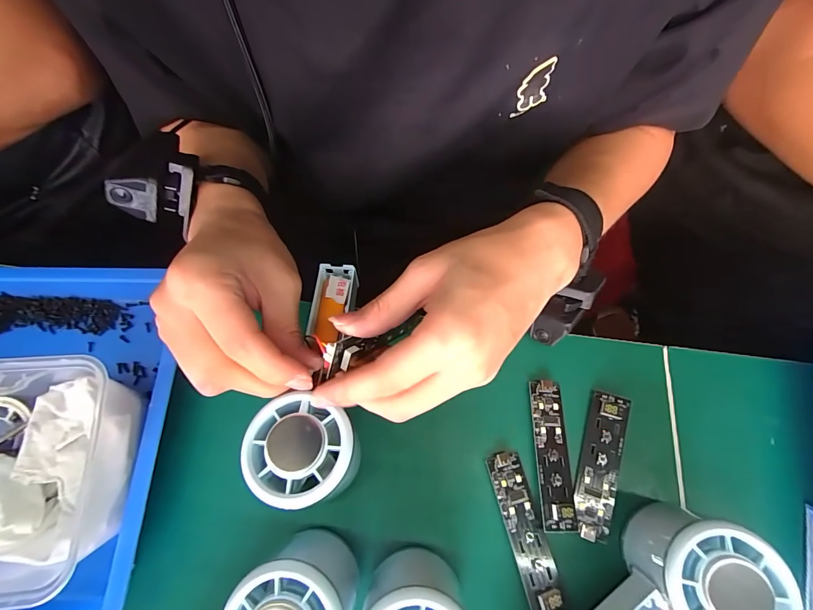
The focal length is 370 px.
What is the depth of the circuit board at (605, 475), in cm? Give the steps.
Edges: (610, 393), (586, 540)
Physical span: about 9.8 cm
Span in the image = sqrt((610 - 586)^2 + (540 - 393)^2) = 149 px
Depth = focal length * physical span / span in the image = 370 * 9.8 / 149 = 24.3 cm
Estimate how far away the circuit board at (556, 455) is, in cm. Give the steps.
Edges: (544, 379), (560, 532)
Physical span: about 10.1 cm
Span in the image = sqrt((560 - 544)^2 + (532 - 379)^2) = 154 px
Depth = focal length * physical span / span in the image = 370 * 10.1 / 154 = 24.3 cm
